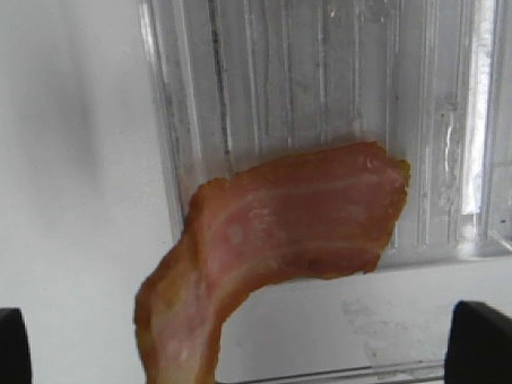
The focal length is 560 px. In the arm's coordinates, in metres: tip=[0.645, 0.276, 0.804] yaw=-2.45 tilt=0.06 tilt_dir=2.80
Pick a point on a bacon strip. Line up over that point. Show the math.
Bacon strip: pixel (262, 245)
Going straight down, the gripper lands at: (228, 223)
Gap right in the picture ≈ 0.011 m
Gap up in the picture ≈ -0.012 m
Picture right, in the arm's axes = (cos(yaw), sin(yaw)) = (cos(-2.45), sin(-2.45)) = (-0.770, -0.638)
Picture up, in the arm's axes = (-sin(yaw), cos(yaw)) = (0.638, -0.770)
Move = gap right × picture right + gap up × picture up = 0.011 × (-0.770, -0.638) + (-0.012) × (0.638, -0.770) = (-0.016, 0.002) m
Goal = tip + move = (0.645, 0.276) + (-0.016, 0.002) = (0.629, 0.278) m
Distance to move = √((-0.016)² + 0.002²) = 0.016 m
Lined up before the move (within 0.02 m)? 0.016 < 0.02, so yes
